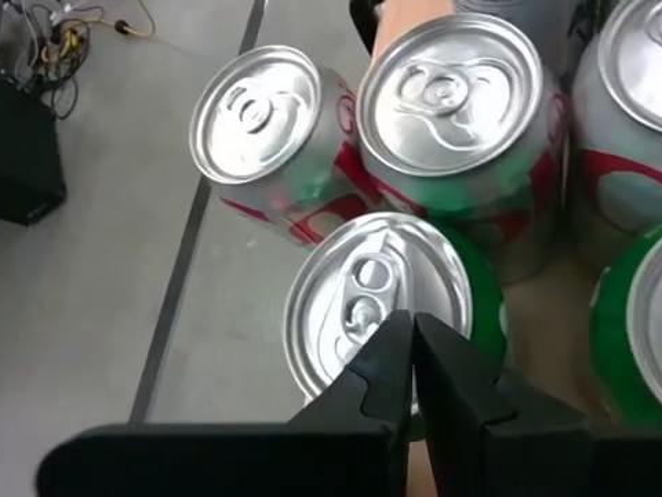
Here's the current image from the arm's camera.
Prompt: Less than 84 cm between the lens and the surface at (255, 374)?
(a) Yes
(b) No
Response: (b) No

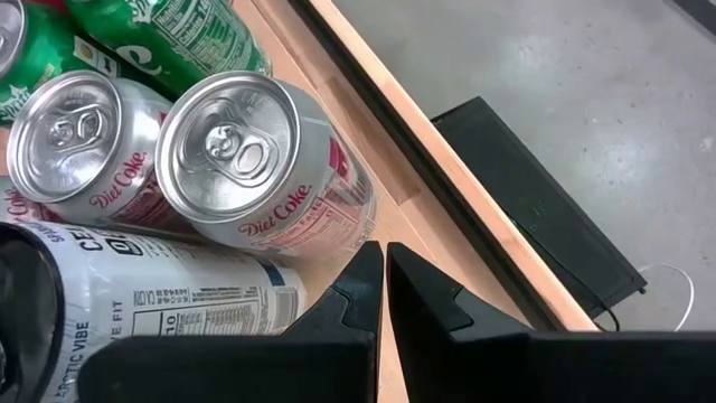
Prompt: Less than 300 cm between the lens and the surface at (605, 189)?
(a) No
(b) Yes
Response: (b) Yes

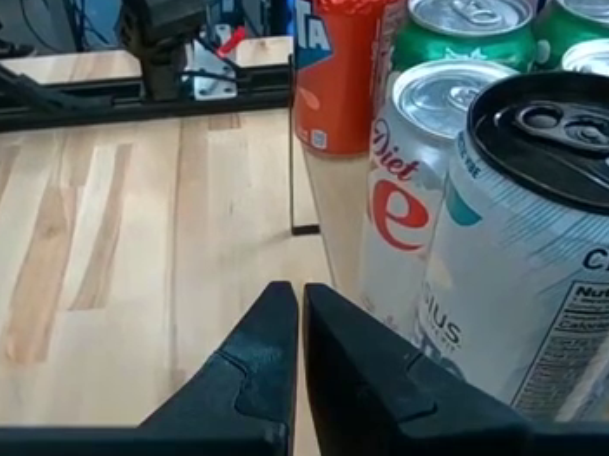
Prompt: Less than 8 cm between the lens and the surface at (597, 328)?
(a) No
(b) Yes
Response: (a) No

